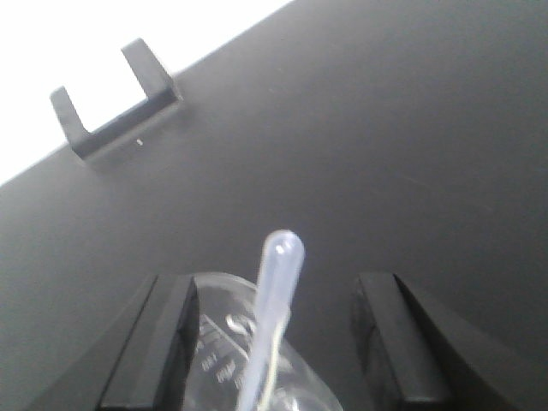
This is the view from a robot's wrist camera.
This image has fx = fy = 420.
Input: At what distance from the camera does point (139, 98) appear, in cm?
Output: 53.4 centimeters
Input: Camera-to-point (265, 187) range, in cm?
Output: 35.1 centimeters
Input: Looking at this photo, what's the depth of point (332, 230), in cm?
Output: 28.8 centimeters
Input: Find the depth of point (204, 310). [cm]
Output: 18.3 centimeters
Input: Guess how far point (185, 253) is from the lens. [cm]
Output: 33.9 centimeters
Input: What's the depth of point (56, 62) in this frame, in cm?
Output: 56.3 centimeters
